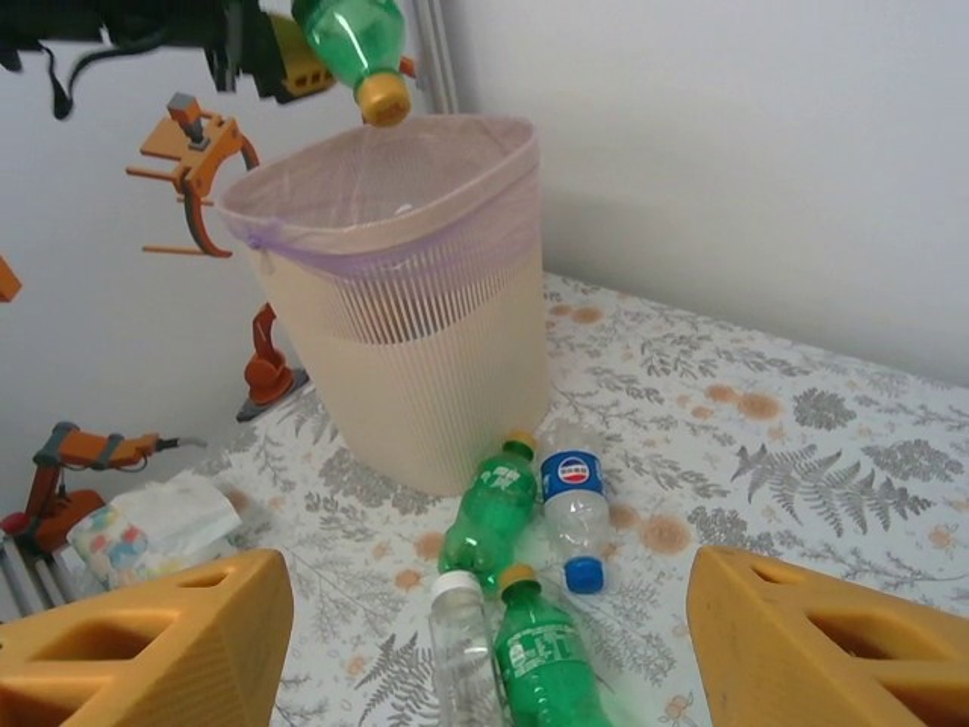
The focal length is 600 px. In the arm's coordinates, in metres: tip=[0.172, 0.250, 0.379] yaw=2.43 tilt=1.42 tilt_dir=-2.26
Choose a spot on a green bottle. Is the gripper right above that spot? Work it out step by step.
Green bottle: at (352, 34)
Spot straight below the gripper: below the picture
Offset right in the picture ≈ -0.068 m
Offset up in the picture ≈ 0.333 m
Picture right, in the arm's axes = (cos(yaw), sin(yaw)) = (cos(2.43), sin(2.43)) = (-0.757, 0.653)
Picture up, in the arm's axes = (-sin(yaw), cos(yaw)) = (-0.653, -0.757)
Move = offset right × picture right + offset up × picture up = -0.068 × (-0.757, 0.653) + 0.333 × (-0.653, -0.757) = (-0.166, -0.296) m
Goal = tip + move = (0.172, 0.250) + (-0.166, -0.296) = (0.006, -0.046) m
Length of the move = √((-0.166)² + (-0.296)²) = 0.339 m
Lined up (within 0.02 m)? 0.339 ≥ 0.02, so no
